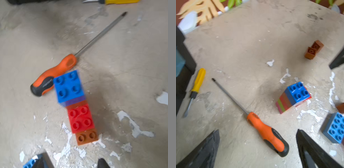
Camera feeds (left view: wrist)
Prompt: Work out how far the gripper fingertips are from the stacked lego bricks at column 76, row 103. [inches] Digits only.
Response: 3

